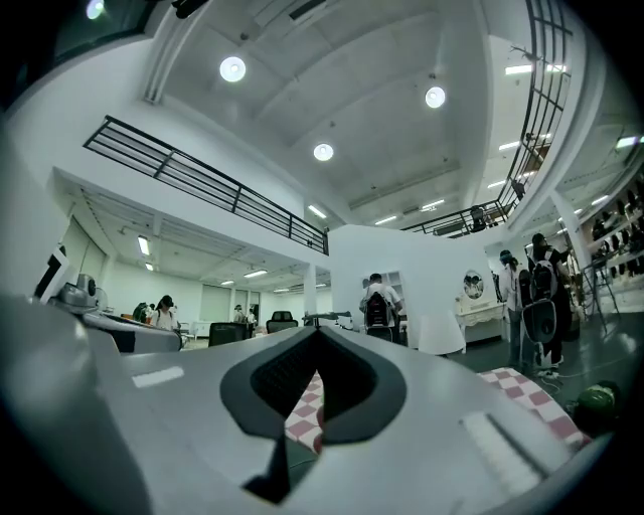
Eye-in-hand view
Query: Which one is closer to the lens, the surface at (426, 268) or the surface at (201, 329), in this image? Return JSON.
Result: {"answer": "surface at (426, 268)"}
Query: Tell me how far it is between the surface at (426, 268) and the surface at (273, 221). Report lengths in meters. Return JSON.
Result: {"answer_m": 3.42}
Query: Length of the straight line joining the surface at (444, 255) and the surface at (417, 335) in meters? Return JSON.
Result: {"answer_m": 1.68}
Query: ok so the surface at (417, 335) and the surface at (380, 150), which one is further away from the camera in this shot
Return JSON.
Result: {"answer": "surface at (380, 150)"}
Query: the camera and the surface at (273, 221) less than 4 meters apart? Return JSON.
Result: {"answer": true}
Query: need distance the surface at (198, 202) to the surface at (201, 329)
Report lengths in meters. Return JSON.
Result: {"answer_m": 5.47}
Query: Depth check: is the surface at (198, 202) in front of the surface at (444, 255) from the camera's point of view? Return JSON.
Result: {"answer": true}
